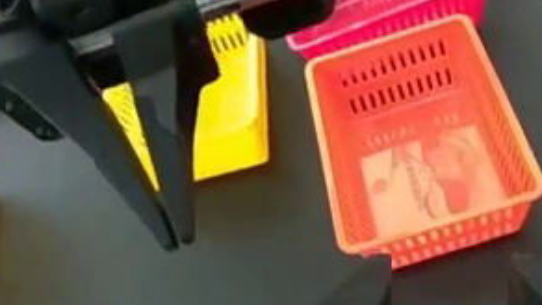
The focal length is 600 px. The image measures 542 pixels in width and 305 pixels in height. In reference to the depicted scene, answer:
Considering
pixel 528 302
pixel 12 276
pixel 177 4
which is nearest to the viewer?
pixel 528 302

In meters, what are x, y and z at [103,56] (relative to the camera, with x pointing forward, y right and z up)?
(0.219, -0.055, 0.032)

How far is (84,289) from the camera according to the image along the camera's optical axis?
16.77 inches

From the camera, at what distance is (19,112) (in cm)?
20.8

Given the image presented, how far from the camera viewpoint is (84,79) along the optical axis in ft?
0.68

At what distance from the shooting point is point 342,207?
332 mm

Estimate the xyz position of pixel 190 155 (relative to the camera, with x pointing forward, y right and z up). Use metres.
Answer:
(0.220, -0.027, -0.001)

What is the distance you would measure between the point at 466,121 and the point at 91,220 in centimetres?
27.4

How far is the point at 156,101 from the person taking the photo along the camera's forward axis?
0.21 m

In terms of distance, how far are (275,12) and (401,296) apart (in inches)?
7.16

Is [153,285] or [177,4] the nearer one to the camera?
[177,4]

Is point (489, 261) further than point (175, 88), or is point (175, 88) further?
point (489, 261)

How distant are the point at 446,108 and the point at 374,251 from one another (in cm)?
14.3

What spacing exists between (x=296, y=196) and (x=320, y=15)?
0.18m

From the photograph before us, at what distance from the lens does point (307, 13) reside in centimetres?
24.4

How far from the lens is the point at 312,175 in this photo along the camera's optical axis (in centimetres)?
41.5

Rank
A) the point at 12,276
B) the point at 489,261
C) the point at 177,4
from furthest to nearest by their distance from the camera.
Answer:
the point at 12,276
the point at 489,261
the point at 177,4

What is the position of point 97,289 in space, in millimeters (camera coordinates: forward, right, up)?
(422, -111, -90)

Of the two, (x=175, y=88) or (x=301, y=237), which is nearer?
(x=175, y=88)

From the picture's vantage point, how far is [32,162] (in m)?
0.52

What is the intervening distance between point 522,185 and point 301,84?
20.6cm

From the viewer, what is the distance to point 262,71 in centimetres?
45.3

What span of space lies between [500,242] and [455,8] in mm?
176
